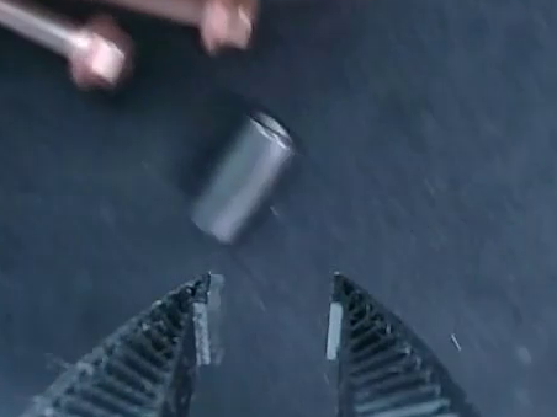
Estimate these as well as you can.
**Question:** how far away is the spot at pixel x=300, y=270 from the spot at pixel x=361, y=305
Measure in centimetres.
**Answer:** approximately 6.7 cm

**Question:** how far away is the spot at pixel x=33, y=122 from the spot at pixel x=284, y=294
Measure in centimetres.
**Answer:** approximately 9.8 cm

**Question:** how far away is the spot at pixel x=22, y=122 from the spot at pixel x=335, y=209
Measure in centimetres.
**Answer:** approximately 10.2 cm

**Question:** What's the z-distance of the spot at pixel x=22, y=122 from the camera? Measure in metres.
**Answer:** approximately 0.171 m

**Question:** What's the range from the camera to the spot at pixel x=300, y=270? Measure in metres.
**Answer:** approximately 0.186 m

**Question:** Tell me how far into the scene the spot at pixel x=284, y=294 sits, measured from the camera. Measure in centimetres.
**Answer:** approximately 18.9 cm

